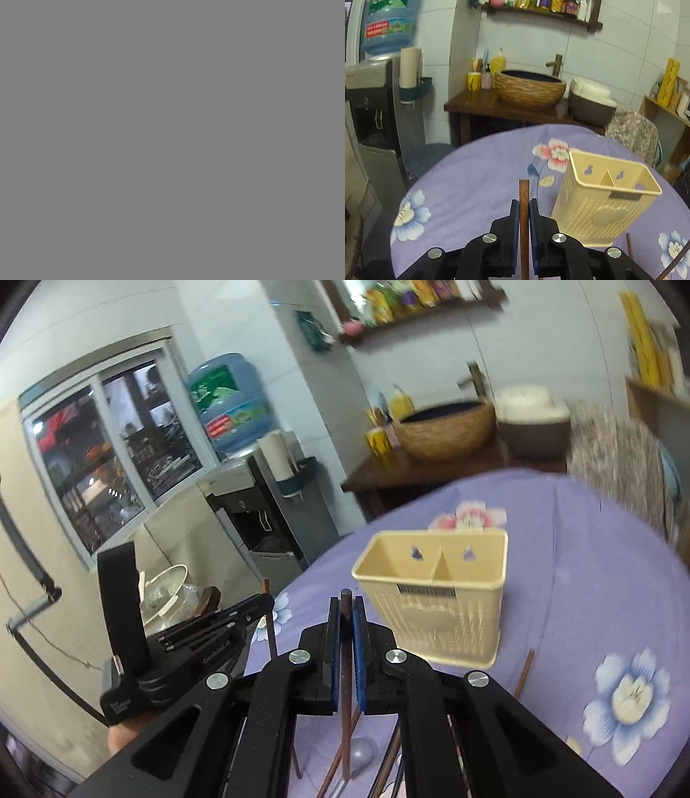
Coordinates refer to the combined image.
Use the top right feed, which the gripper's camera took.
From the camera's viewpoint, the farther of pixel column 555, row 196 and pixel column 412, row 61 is pixel column 412, row 61.
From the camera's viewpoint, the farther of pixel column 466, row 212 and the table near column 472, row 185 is the table near column 472, row 185.
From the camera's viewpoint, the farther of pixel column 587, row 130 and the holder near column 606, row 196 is pixel column 587, row 130.
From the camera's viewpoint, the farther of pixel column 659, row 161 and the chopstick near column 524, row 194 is pixel column 659, row 161.
